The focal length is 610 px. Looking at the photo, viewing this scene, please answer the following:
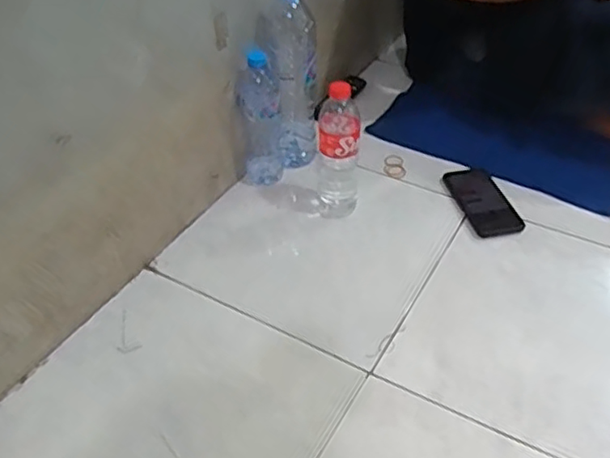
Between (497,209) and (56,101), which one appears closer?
(56,101)

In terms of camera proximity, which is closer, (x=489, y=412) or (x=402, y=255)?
(x=489, y=412)

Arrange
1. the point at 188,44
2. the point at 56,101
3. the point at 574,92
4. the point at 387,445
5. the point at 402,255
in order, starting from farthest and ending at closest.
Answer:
the point at 574,92, the point at 402,255, the point at 188,44, the point at 387,445, the point at 56,101

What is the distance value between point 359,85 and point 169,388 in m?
0.781

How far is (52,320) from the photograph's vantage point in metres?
0.798

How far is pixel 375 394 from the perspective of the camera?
0.764 m

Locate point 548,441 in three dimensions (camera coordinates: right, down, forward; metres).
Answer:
(0.280, 0.244, 0.705)

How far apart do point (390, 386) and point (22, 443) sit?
1.445 ft

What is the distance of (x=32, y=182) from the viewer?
0.663 metres

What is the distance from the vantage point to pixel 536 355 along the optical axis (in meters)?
0.790

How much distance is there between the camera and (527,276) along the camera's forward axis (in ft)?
2.965

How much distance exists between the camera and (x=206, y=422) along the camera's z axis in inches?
28.47

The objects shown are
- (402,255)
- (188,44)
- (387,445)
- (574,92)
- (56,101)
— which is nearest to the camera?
(56,101)

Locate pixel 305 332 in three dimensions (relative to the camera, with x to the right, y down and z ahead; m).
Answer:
(0.001, 0.147, 0.868)

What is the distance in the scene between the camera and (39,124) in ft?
2.072

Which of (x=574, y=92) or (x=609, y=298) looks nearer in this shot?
(x=609, y=298)

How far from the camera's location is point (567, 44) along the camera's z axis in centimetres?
106.5

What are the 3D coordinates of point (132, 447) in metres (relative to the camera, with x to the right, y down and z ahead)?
(-0.195, 0.246, 0.693)

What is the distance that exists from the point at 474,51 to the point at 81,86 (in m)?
0.727

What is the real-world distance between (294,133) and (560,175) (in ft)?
1.564

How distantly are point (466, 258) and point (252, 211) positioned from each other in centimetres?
34.7

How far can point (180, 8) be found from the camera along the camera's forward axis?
30.22 inches

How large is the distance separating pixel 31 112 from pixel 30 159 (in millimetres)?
53
